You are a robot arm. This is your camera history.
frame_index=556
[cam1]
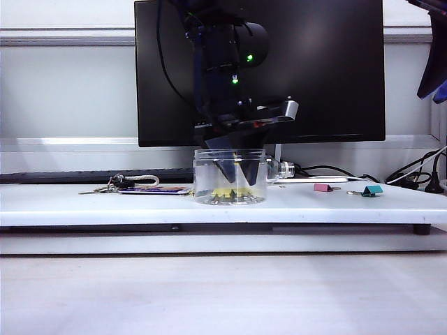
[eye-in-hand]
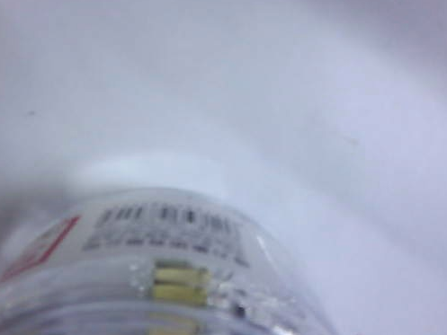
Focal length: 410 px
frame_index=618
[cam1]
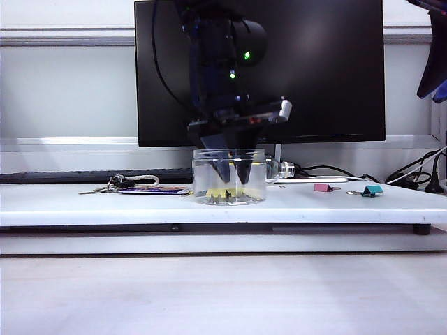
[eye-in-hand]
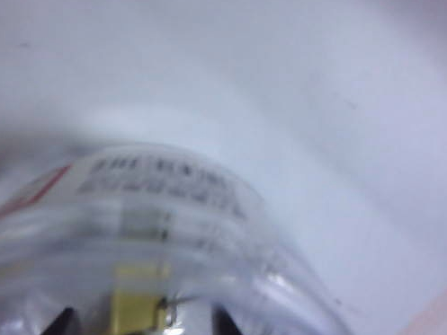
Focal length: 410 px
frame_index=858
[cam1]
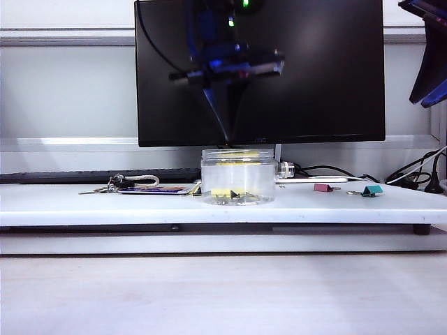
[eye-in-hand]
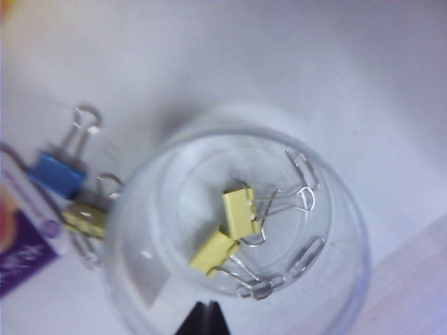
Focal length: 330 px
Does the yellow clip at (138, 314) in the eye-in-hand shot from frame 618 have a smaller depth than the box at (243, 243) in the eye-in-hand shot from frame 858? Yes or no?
yes
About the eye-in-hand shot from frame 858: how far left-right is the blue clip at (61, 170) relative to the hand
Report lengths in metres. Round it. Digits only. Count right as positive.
-0.09
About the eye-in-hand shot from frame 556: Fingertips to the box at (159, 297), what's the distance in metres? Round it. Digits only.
0.02
